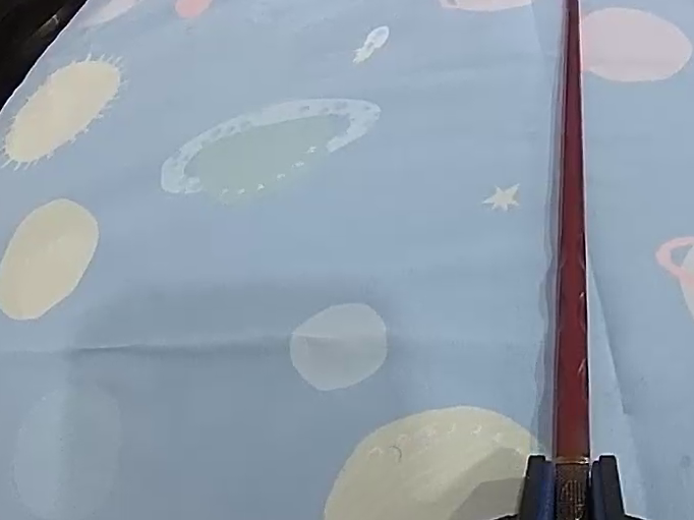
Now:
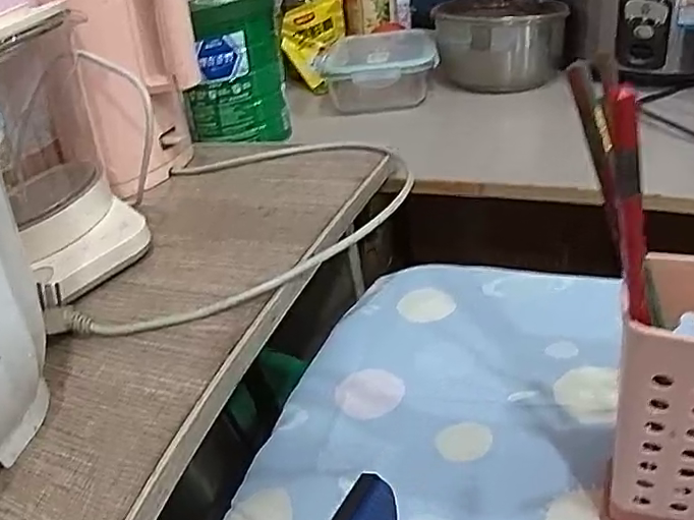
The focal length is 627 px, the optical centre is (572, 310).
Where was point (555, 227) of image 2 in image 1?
out of view
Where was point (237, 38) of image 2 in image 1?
out of view
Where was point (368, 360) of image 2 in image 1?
out of view
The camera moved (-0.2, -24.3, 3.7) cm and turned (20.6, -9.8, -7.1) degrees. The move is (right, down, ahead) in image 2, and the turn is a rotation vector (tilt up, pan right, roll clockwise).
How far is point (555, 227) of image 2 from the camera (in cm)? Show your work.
Same point in image 1: out of view, so can't triangulate
Depth by eye ≈ 70.4 cm
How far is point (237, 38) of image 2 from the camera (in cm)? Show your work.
Same point in image 1: out of view, so can't triangulate
Depth by eye ≈ 54.5 cm
